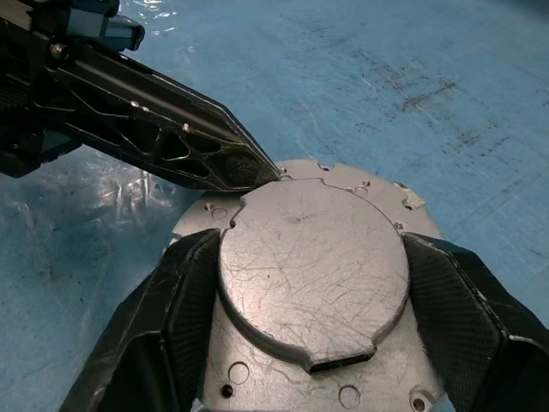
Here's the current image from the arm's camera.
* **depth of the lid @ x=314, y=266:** 4 inches.
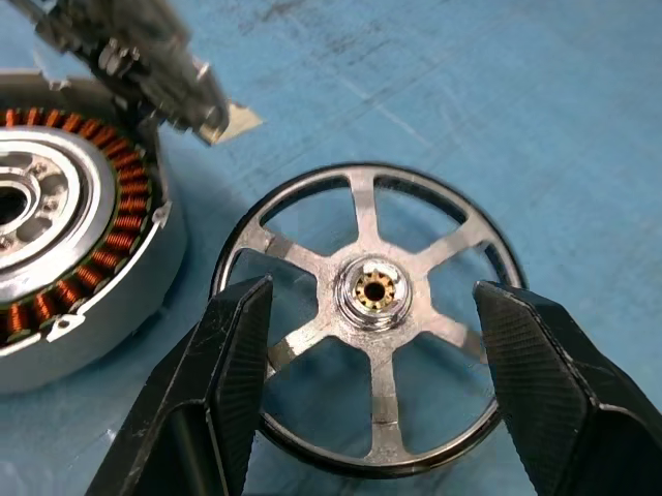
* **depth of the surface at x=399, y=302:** 4 inches.
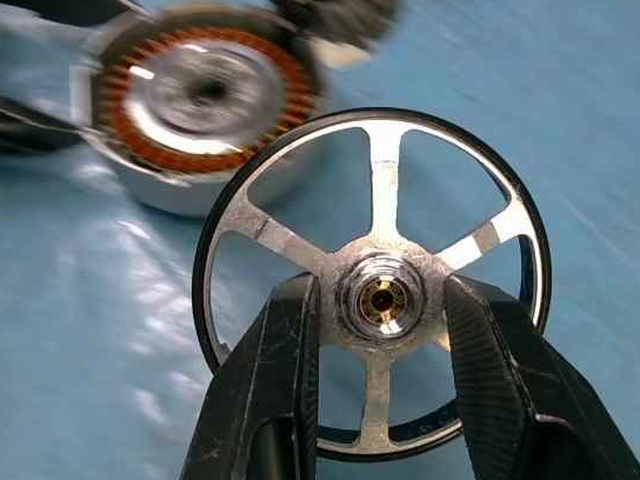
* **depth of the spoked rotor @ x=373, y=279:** 4 inches.
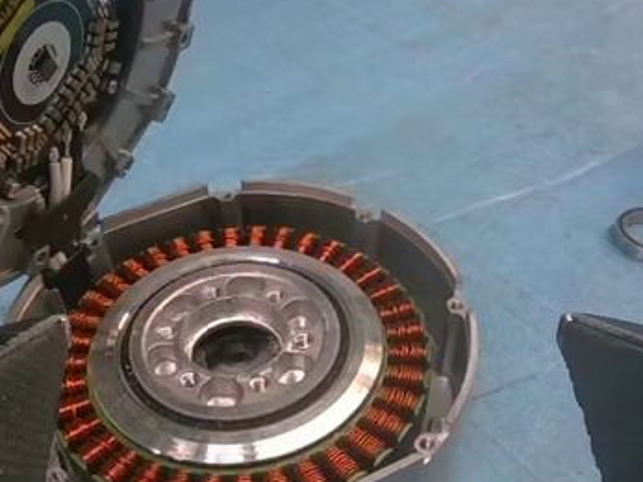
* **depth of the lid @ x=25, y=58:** 5 inches.
